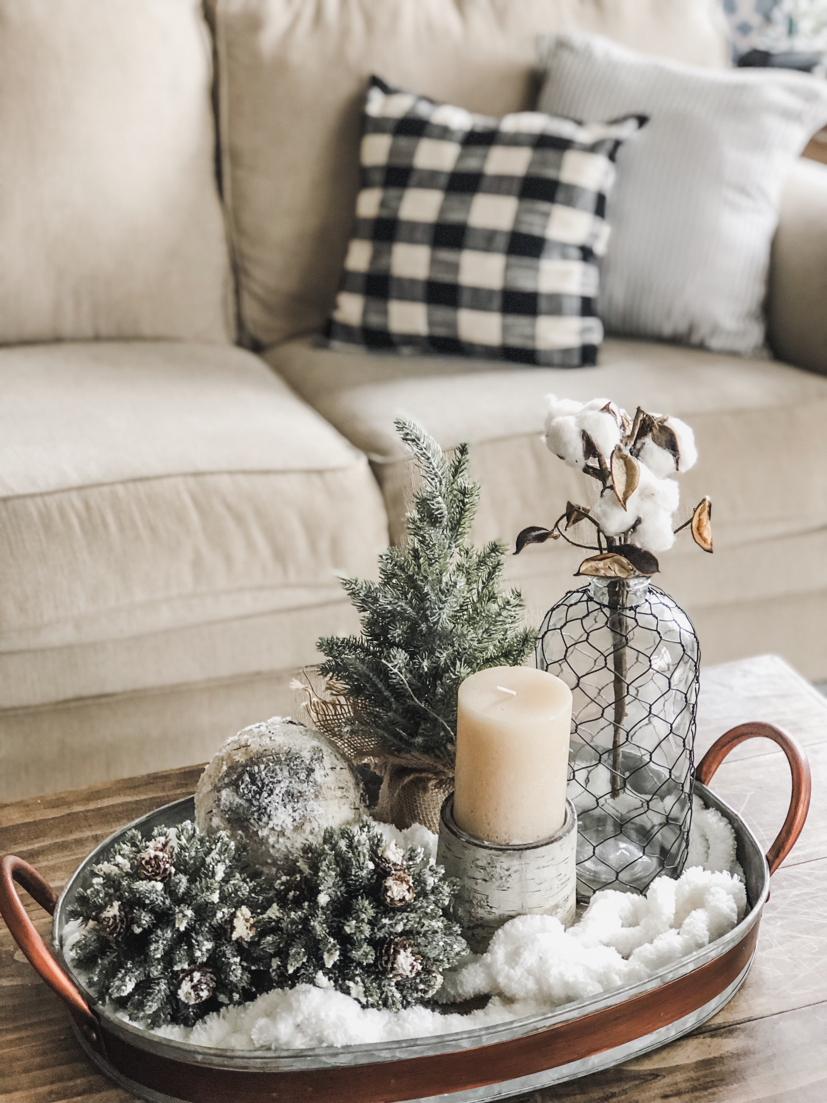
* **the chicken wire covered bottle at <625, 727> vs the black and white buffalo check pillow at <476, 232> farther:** the black and white buffalo check pillow
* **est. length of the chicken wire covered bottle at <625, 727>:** 24 cm
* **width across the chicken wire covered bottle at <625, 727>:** 9 cm
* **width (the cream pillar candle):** 8 cm
